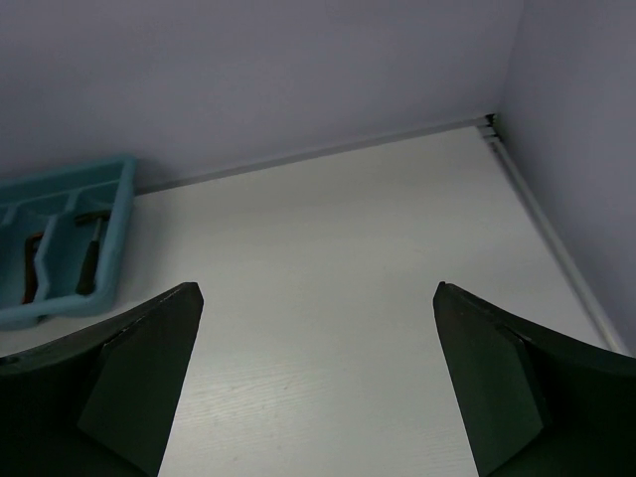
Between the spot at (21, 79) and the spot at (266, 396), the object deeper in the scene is the spot at (21, 79).
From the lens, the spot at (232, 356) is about 52 cm away.
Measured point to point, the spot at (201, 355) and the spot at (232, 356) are 4 cm apart.
